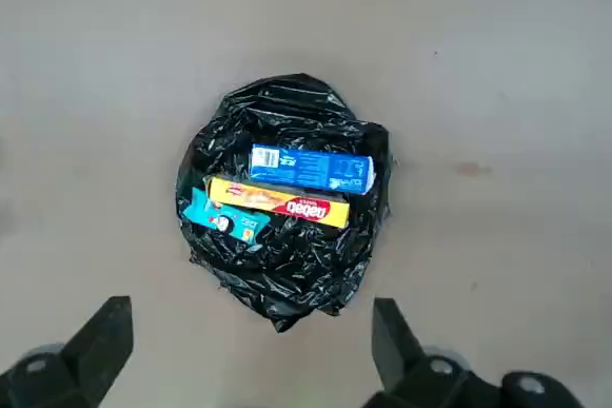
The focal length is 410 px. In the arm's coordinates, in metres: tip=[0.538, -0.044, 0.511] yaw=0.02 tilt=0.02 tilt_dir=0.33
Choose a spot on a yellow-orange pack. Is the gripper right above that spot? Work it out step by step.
Yellow-orange pack: pixel (277, 201)
Spot straight below the gripper: (270, 169)
Error right in the picture ≈ 0.010 m
Error up in the picture ≈ -0.042 m
Picture right, in the arm's axes = (cos(yaw), sin(yaw)) = (cos(0.02), sin(0.02)) = (1.000, 0.020)
Picture up, in the arm's axes = (-sin(yaw), cos(yaw)) = (-0.020, 1.000)
Move = error right × picture right + error up × picture up = 0.010 × (1.000, 0.020) + (-0.042) × (-0.020, 1.000) = (0.011, -0.042) m
Target = tip + move = (0.538, -0.044) + (0.011, -0.042) = (0.549, -0.086) m
Distance to move = √(0.011² + (-0.042)²) = 0.043 m
Lined up (within 0.02 m)? 0.043 ≥ 0.02, so no
